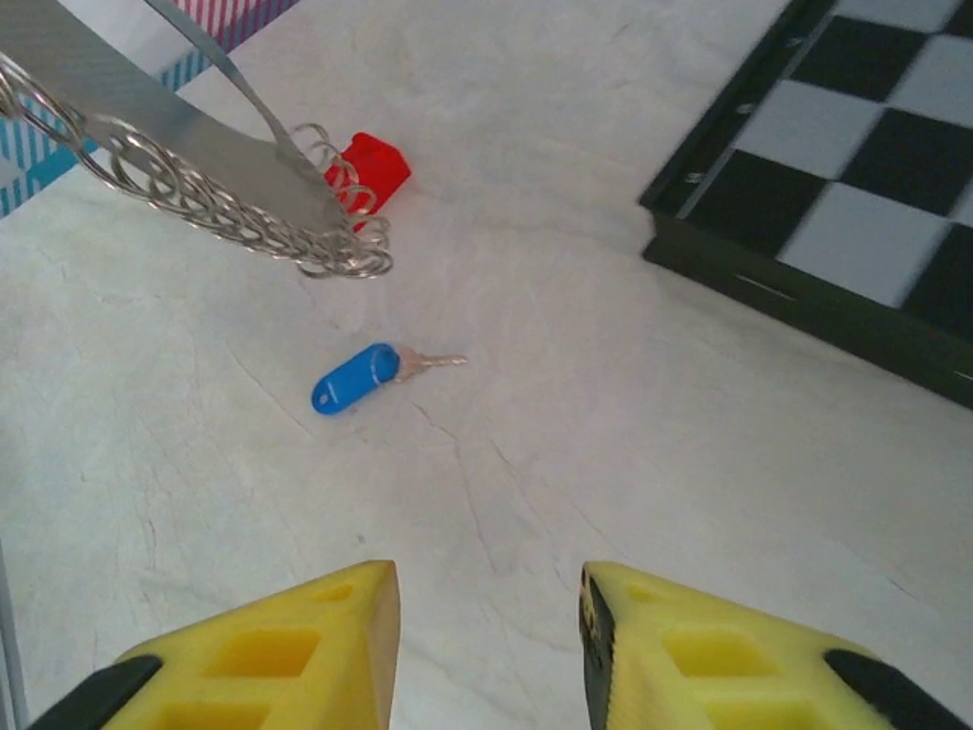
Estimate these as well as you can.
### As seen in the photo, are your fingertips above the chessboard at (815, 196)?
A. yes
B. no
B

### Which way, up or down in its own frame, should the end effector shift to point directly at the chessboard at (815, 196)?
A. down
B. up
B

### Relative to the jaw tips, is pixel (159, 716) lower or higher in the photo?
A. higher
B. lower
B

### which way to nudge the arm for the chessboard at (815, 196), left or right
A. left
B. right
B

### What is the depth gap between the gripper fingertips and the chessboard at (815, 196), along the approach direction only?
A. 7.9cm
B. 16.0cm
B

